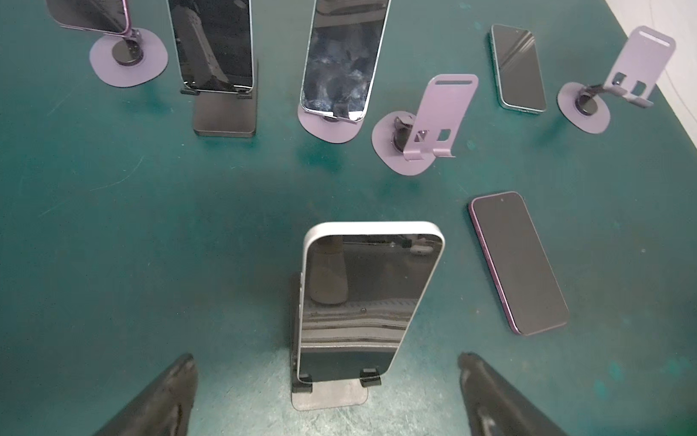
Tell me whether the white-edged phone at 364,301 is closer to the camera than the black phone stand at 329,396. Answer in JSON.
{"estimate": true}
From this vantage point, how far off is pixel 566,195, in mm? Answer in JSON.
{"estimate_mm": 402}
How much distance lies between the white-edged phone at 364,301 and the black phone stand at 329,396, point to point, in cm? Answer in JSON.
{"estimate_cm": 14.4}
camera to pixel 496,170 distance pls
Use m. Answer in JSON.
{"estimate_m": 0.391}
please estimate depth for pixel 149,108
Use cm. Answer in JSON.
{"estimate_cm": 31.2}
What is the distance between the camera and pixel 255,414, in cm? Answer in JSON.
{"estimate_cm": 25.1}
